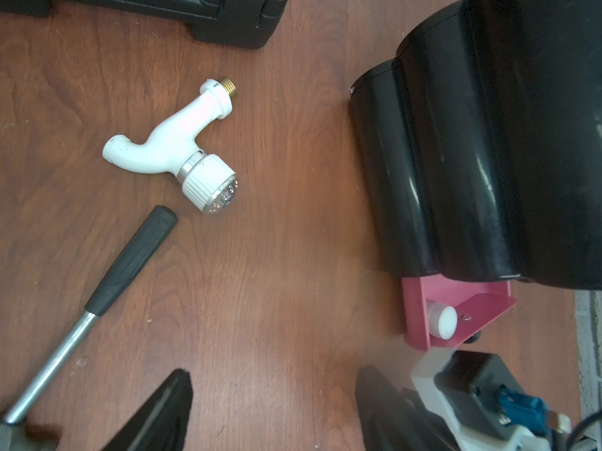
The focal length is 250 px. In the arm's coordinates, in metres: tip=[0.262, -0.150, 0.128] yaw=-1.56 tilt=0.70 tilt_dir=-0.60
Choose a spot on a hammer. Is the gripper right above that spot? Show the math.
Hammer: at (4, 436)
Where the gripper would land: (210, 310)
Offset right in the image: about -0.115 m
Offset up in the image: about -0.051 m
Image right, in the arm's axes = (cos(yaw), sin(yaw)) = (cos(-1.56), sin(-1.56)) = (0.011, -1.000)
Image up, in the arm's axes = (-sin(yaw), cos(yaw)) = (1.000, 0.011)
Move = offset right * image right + offset up * image up = -0.115 * (0.011, -1.000) + (-0.051) * (1.000, 0.011) = (-0.052, 0.114) m
New position = tip + move = (0.262, -0.150) + (-0.052, 0.114) = (0.210, -0.036) m
Distance to move = sqrt((-0.052)^2 + 0.114^2) = 0.125 m
Lined up (within 0.02 m)? 0.125 >= 0.02, so no
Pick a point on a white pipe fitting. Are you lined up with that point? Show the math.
White pipe fitting: at (170, 152)
Where the gripper would land: (210, 310)
Offset right in the image: about -0.036 m
Offset up in the image: about 0.109 m
Image right, in the arm's axes = (cos(yaw), sin(yaw)) = (cos(-1.56), sin(-1.56)) = (0.011, -1.000)
Image up, in the arm's axes = (-sin(yaw), cos(yaw)) = (1.000, 0.011)
Move = offset right * image right + offset up * image up = -0.036 * (0.011, -1.000) + 0.109 * (1.000, 0.011) = (0.109, 0.037) m
New position = tip + move = (0.262, -0.150) + (0.109, 0.037) = (0.371, -0.113) m
Distance to move = sqrt(0.109^2 + 0.037^2) = 0.115 m
Lined up (within 0.02 m)? 0.115 >= 0.02, so no
